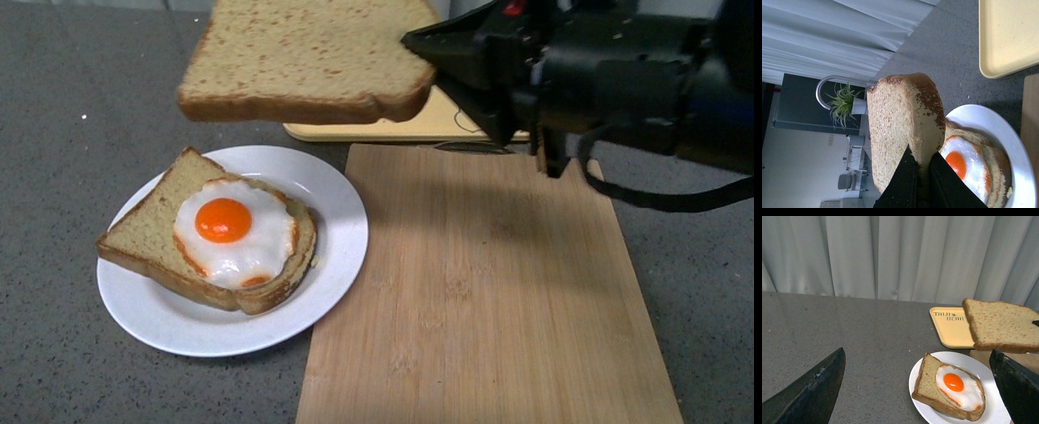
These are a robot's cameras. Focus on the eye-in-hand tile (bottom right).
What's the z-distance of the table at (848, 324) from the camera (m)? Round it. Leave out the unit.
0.58
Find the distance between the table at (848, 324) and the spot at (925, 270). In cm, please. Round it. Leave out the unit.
34
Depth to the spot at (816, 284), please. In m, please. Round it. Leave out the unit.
0.72
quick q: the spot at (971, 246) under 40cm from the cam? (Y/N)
N
